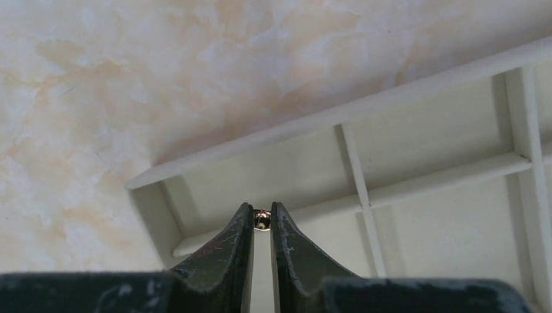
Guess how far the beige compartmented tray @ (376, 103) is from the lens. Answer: 13.8cm
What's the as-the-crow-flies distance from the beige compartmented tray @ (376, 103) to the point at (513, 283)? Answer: 12.4cm
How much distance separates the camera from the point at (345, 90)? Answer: 16.1cm
